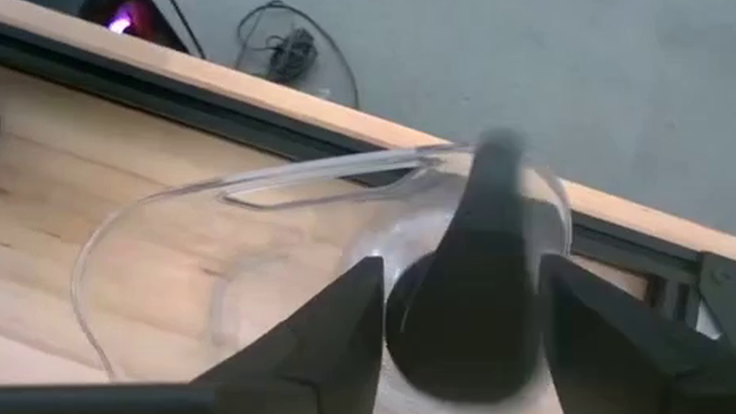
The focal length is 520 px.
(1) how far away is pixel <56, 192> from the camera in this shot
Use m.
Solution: It's 0.290 m away.
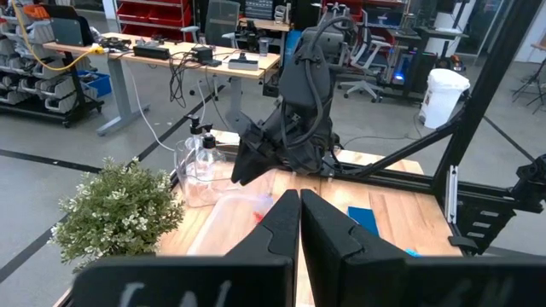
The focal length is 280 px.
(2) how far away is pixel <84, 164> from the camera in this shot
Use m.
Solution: It's 2.190 m away.
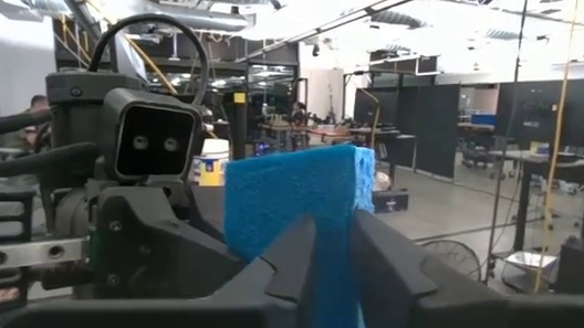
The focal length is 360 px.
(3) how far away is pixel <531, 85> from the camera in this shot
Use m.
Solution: It's 2.391 m away.
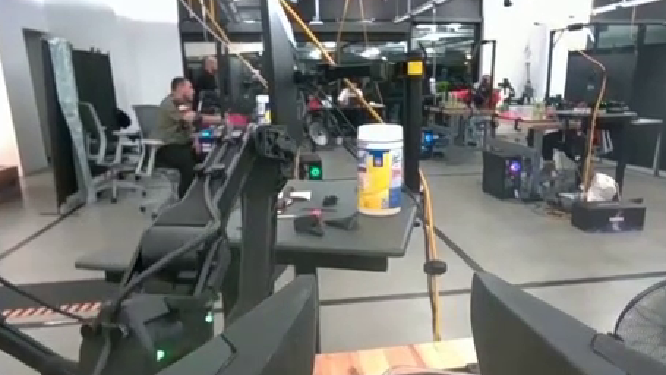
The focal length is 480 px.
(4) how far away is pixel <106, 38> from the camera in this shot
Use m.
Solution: It's 5.908 m away.
